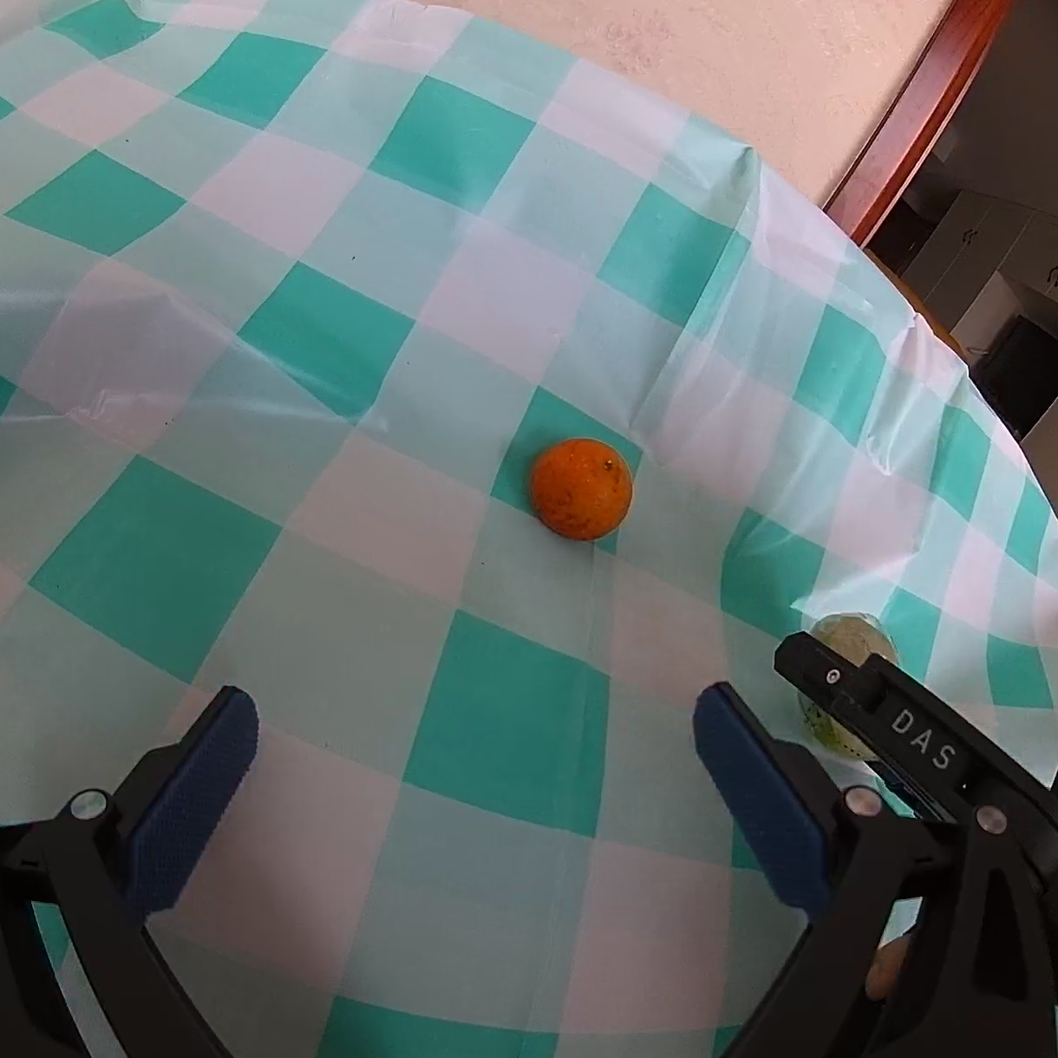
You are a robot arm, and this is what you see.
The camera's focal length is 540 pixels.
1. Checking: how far is the orange from my camera right now (inches)? Tell me briefly.
Estimated at 7.2 inches.
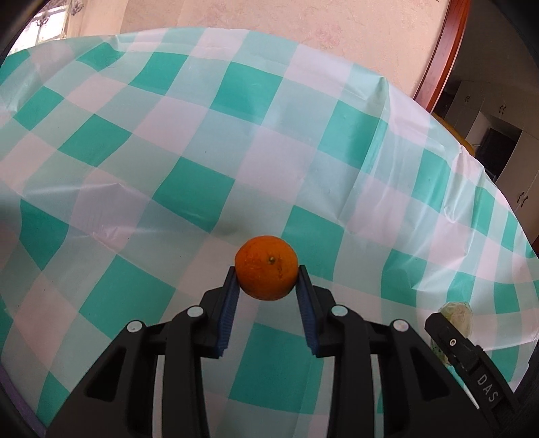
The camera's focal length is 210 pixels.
2. Checking: how far is the small orange from my camera right now (inches)? Tell me briefly.
Estimated at 4.1 inches.
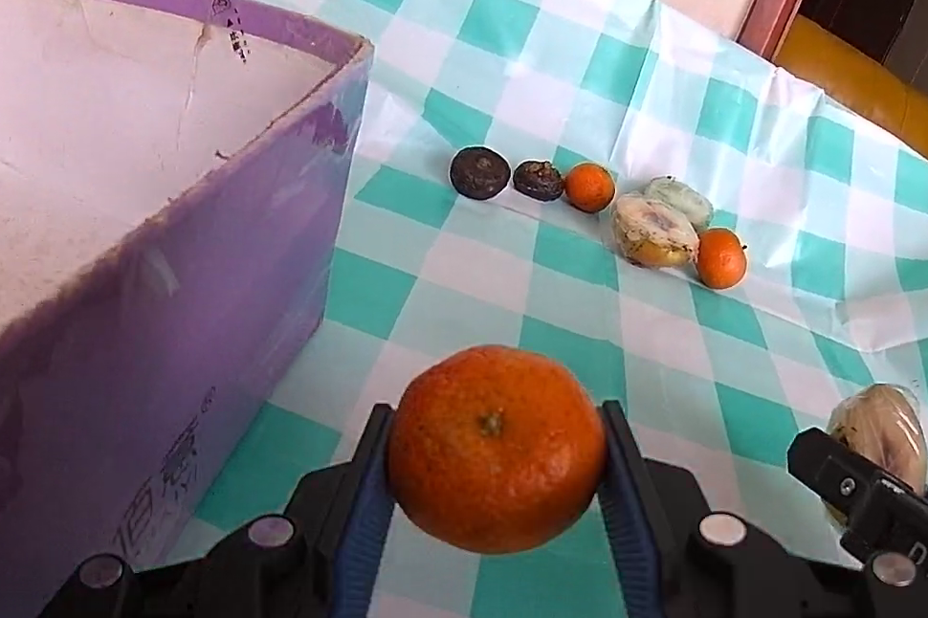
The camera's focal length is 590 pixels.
3. Checking: how far is the box from my camera right now (inches)? Tell me briefly.
Estimated at 9.0 inches.
